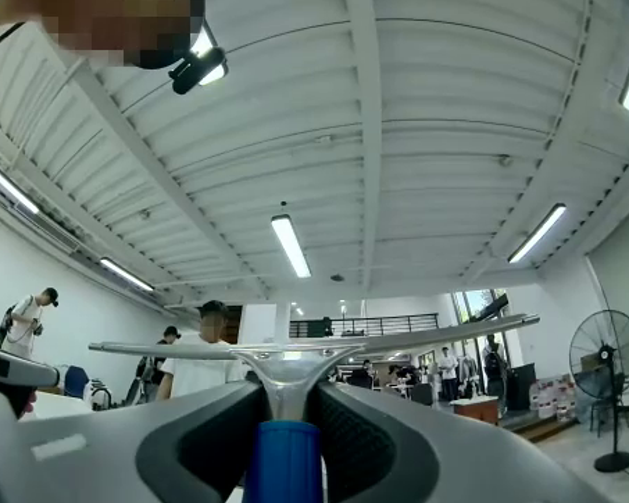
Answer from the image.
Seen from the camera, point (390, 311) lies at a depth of 5.62 m.
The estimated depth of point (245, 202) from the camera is 2.21 m.
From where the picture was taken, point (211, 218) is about 2.40 m away.
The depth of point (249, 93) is 1.33 m.
